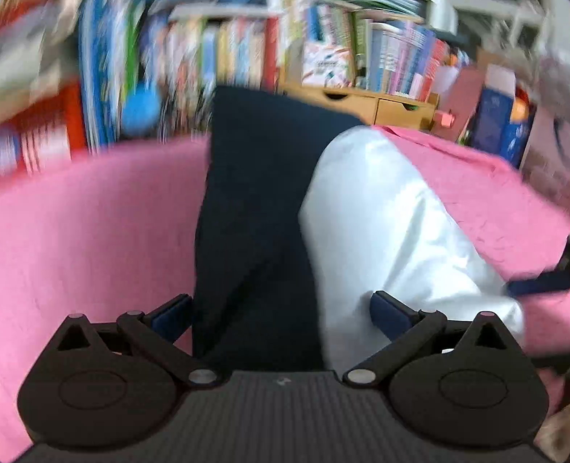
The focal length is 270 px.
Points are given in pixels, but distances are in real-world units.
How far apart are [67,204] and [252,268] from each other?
0.288 m

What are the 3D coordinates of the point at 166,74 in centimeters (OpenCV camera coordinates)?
(-20.5, -27.3, 38.2)

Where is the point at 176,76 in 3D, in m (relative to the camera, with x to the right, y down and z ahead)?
(-0.190, -0.273, 0.394)

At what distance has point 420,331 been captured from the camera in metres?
0.075

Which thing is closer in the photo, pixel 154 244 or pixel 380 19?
pixel 154 244

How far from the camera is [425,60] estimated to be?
0.570m

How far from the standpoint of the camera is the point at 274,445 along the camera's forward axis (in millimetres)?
39

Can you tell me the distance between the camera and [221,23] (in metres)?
0.377

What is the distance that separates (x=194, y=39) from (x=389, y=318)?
1.644ft

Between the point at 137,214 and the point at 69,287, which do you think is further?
the point at 137,214

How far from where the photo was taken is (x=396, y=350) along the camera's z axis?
67mm

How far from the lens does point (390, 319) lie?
105 mm

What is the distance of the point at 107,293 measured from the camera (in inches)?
6.61

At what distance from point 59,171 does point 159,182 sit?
0.215 meters

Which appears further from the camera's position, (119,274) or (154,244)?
(154,244)

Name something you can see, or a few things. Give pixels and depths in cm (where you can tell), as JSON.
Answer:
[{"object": "pink cloth", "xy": [91, 228], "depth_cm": 22.4}, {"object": "wooden drawer box", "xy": [386, 105], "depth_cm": 57.0}, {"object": "dark navy garment", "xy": [255, 199]}, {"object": "white garment", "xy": [378, 228]}]

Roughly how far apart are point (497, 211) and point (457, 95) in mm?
406

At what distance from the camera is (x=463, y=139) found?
555 millimetres
